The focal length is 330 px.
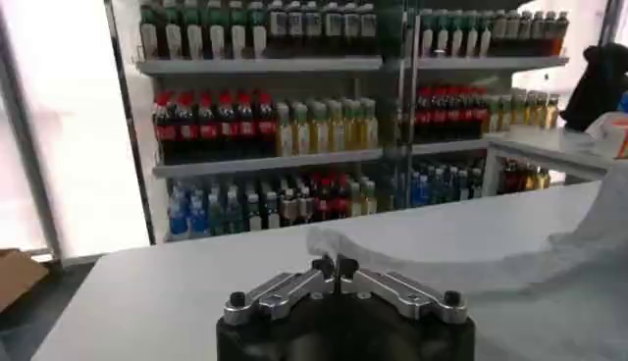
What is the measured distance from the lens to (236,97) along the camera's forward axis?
126.9 cm

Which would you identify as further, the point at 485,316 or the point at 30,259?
the point at 30,259

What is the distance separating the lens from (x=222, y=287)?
0.372 meters

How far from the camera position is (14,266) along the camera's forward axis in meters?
1.486

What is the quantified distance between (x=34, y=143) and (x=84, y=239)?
0.549m

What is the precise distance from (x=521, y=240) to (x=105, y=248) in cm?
201.3

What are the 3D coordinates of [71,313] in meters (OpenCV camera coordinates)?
(-0.254, 0.134, 0.334)

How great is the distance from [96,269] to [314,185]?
3.296ft

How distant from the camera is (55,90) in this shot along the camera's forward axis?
5.083 ft

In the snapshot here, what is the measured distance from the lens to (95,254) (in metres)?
1.800

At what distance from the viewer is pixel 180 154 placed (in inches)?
47.05

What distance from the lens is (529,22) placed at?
4.758 ft

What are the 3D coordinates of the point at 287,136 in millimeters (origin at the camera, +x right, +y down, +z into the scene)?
(-108, -184, 1250)

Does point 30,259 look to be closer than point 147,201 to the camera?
No

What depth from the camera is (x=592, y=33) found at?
2.307 meters

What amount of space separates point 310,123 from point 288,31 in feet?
1.123

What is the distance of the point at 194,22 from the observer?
1.105 m

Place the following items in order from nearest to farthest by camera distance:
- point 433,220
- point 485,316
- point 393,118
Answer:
point 485,316
point 433,220
point 393,118

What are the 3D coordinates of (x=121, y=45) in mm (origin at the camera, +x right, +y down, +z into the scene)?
(-592, -425, 981)

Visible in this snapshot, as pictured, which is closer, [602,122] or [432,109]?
[602,122]

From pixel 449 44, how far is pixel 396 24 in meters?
0.352

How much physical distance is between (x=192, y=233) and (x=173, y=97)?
52.4 cm

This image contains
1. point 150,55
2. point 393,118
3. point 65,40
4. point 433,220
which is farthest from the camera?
point 65,40
